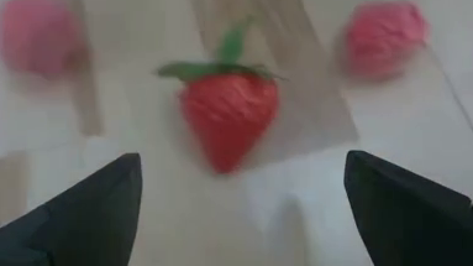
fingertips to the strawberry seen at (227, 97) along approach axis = 1.9 centimeters
